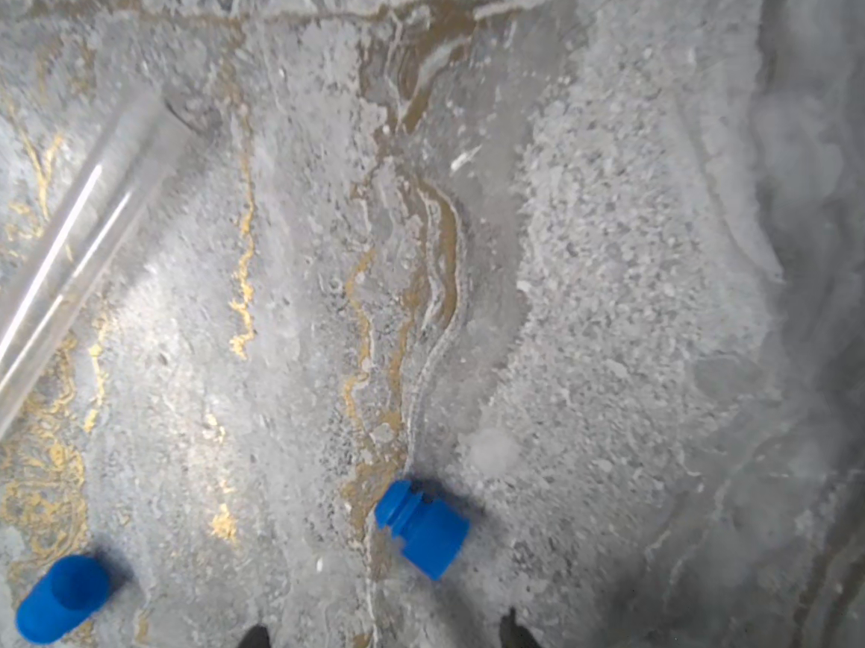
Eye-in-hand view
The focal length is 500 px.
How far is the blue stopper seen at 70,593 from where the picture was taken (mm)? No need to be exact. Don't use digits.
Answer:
One hundred thirty millimetres.
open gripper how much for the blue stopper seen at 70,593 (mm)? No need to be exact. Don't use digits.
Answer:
Fifteen millimetres.
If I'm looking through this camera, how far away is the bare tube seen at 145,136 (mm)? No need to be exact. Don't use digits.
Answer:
One hundred twenty-two millimetres.
